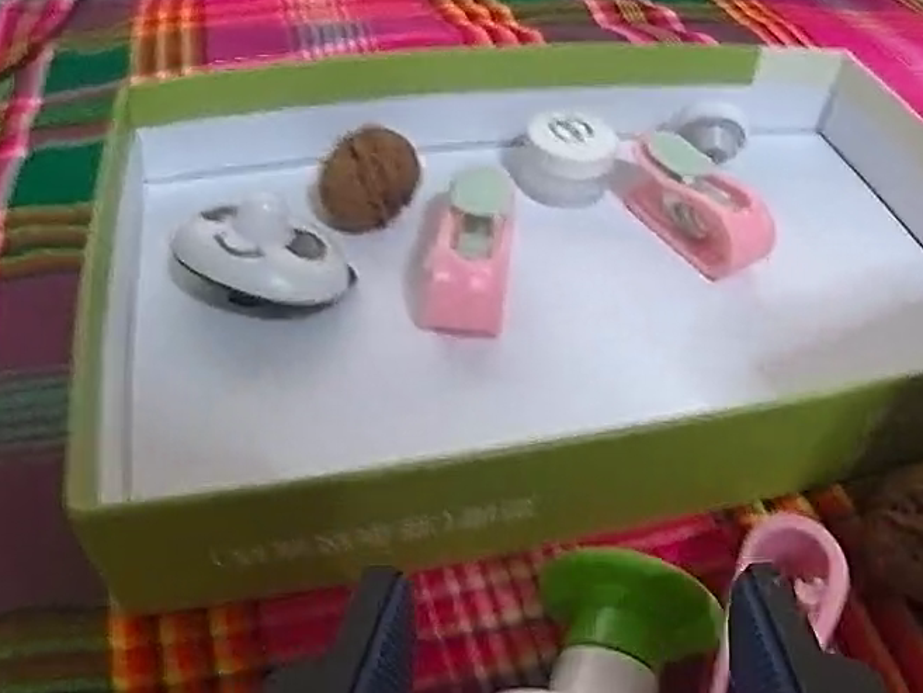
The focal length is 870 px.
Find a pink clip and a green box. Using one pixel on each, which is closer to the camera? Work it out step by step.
Pink clip: at (708, 214), depth ~ 22.6 cm
Green box: at (895, 257), depth ~ 25.8 cm
Compare the depths: 22.6 < 25.8
Closer: pink clip
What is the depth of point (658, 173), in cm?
23.8
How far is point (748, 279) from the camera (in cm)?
24.0
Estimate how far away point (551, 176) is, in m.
0.241
